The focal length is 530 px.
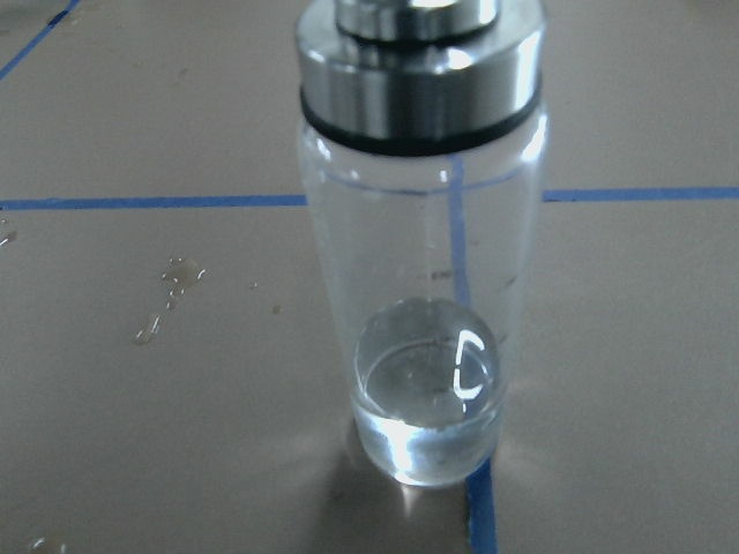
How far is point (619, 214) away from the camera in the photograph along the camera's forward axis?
0.30 m

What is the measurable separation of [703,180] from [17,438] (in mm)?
383

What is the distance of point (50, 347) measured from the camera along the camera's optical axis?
0.27 meters

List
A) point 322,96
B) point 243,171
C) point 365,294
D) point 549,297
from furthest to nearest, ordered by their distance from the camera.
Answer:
point 243,171, point 549,297, point 365,294, point 322,96

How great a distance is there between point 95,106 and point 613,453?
43.2 cm

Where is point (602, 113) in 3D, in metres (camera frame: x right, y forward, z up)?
(0.159, 0.368, 0.111)

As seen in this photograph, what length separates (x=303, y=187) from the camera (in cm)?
33.8

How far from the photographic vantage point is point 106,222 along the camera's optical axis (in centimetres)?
32.8

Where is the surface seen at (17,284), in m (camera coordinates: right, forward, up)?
(-0.197, 0.298, -0.005)

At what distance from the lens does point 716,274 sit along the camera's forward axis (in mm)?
268

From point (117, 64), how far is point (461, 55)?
0.44 meters

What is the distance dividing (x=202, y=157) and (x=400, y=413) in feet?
0.85

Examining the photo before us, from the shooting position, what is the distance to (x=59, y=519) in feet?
0.69

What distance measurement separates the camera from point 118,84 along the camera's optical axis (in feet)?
1.46

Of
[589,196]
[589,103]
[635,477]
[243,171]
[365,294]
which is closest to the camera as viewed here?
[365,294]

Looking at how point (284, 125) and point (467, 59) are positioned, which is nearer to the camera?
point (467, 59)

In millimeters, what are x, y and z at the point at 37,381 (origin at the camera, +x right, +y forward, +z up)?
(-158, 253, -51)

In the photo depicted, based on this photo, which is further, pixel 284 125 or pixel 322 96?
pixel 284 125

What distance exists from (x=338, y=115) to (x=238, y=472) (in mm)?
158

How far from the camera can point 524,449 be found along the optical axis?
215 millimetres

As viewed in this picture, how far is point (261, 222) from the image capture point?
1.045 feet

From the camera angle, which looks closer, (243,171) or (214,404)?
(214,404)

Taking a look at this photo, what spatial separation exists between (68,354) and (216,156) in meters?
0.17
